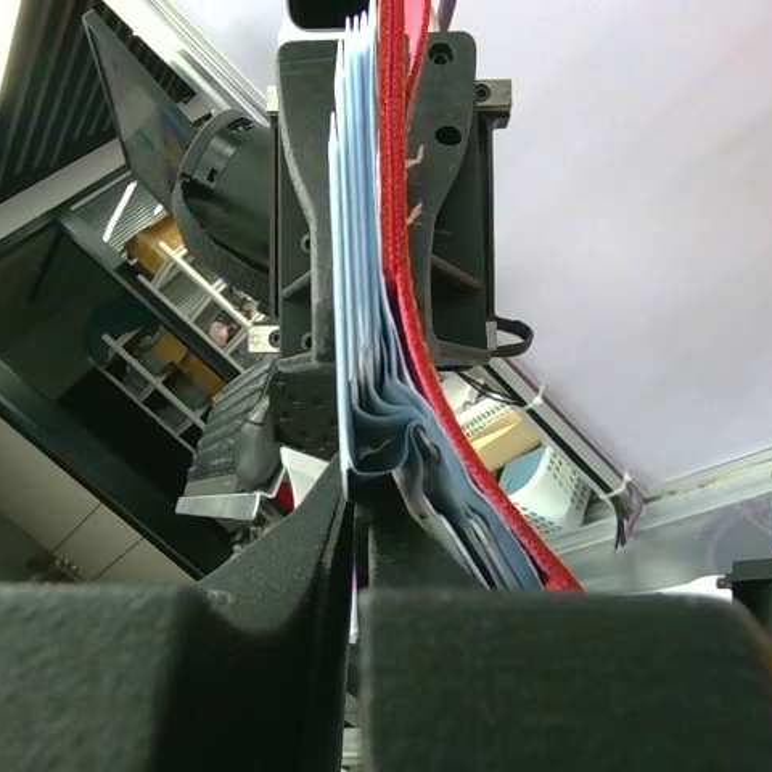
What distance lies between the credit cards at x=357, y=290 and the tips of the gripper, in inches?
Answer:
Around 2.1 in, I'd say.
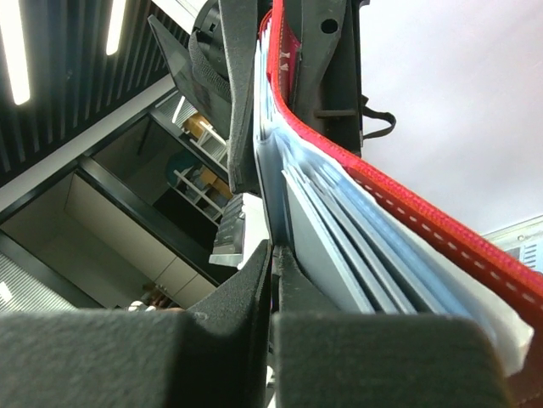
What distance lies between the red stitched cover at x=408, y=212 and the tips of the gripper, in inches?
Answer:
Around 3.0 in, I'd say.
